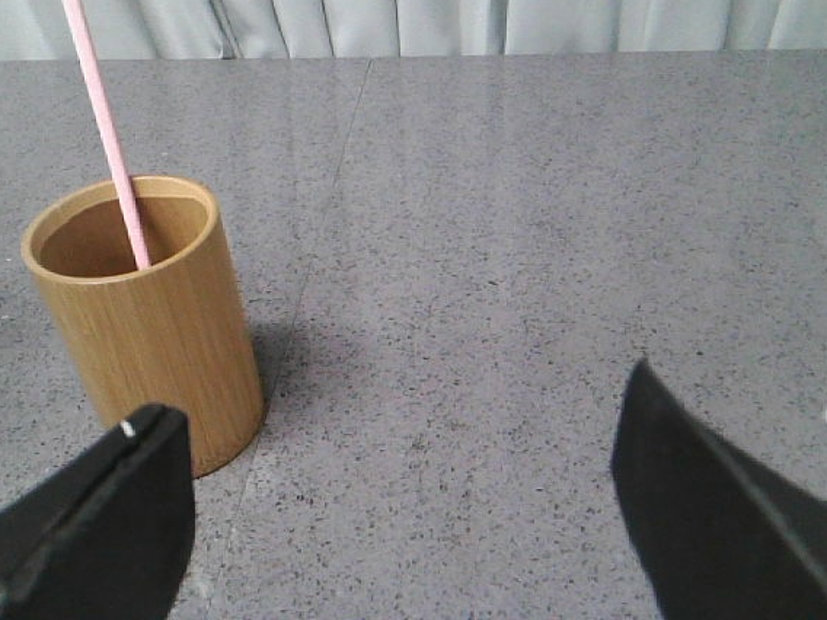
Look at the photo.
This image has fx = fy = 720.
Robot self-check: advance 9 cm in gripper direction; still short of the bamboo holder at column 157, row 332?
yep
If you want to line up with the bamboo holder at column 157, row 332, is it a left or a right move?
left
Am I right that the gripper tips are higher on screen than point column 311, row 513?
yep
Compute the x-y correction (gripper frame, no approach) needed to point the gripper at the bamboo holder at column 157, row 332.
9.9 cm left, then 6.6 cm down
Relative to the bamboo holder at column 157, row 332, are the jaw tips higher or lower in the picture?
lower
